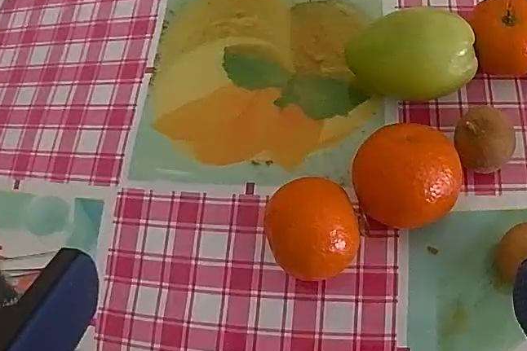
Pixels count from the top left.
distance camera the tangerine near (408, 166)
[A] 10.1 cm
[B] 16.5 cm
B

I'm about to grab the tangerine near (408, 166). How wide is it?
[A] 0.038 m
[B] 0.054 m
A

